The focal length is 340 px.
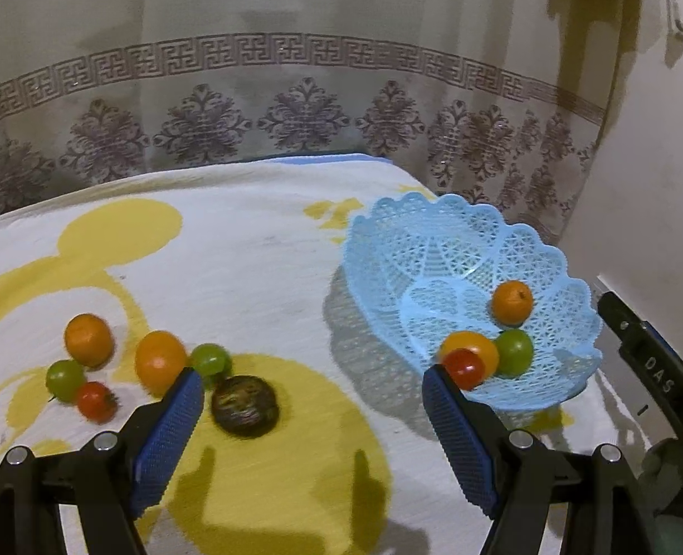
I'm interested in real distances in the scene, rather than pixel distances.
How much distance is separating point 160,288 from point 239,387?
0.13 metres

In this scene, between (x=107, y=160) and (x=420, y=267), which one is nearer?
(x=420, y=267)

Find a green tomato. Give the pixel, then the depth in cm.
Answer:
(516,350), 21.8 cm

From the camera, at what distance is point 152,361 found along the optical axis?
18.4 cm

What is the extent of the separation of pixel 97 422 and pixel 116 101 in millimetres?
409

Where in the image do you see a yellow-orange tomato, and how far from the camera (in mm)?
(473, 346), 207 mm

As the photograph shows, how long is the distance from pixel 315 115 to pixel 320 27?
0.14m

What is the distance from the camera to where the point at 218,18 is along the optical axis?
1.085 feet

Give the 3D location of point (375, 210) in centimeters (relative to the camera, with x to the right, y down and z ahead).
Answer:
(2.8, -5.4, 27.5)

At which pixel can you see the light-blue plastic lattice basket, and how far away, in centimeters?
(434, 241), 31.3 centimeters

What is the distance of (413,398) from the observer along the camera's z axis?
21.2 cm

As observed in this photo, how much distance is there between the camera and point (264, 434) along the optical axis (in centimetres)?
18.7

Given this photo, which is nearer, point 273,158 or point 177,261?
point 177,261

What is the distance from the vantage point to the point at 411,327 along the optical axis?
10.12 inches

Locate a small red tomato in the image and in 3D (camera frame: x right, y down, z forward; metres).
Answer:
[97, 402], at (-0.148, 0.078, 0.161)

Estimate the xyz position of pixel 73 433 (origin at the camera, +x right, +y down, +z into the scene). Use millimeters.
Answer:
(-173, 104, 155)

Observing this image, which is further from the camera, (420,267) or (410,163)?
(410,163)

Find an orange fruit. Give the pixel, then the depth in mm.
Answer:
[513, 302], 254 mm

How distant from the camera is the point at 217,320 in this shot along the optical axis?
24.5 cm

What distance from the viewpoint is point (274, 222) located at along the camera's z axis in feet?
1.10

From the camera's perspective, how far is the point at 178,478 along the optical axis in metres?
0.16
